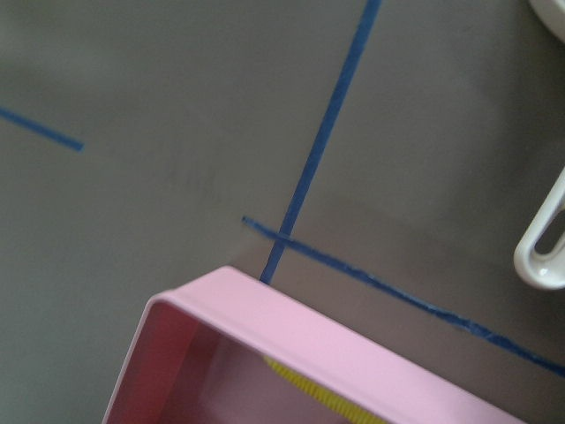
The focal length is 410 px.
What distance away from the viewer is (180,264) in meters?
0.38

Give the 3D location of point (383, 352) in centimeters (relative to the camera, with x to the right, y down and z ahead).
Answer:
(8.0, 11.1, 32.8)

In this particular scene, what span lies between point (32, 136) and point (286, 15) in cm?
27.1

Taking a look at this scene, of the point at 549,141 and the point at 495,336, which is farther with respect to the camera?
the point at 495,336

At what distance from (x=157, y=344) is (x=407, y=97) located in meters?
0.27

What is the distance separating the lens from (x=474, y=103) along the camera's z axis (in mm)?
289

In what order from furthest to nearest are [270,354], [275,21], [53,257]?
[53,257]
[275,21]
[270,354]

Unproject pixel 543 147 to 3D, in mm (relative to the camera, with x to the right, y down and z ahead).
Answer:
(180, -47, 283)

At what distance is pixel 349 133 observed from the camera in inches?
12.43

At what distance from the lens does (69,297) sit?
42.4 centimetres

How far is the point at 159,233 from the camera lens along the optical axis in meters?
0.38

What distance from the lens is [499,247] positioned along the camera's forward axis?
0.30 m

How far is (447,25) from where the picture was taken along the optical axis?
0.28 meters

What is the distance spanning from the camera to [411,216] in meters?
0.32

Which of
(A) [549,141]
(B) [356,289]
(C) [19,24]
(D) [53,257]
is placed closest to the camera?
(A) [549,141]

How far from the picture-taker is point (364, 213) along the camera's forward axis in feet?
1.06

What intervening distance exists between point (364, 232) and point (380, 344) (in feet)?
0.31

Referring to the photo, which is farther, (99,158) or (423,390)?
(99,158)

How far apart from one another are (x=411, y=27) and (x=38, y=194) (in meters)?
0.37

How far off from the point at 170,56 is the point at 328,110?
0.14m

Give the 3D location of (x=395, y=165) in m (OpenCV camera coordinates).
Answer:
(0.085, -0.037, 0.311)

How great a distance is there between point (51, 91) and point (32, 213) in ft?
0.41

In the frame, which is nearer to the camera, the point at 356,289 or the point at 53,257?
the point at 356,289
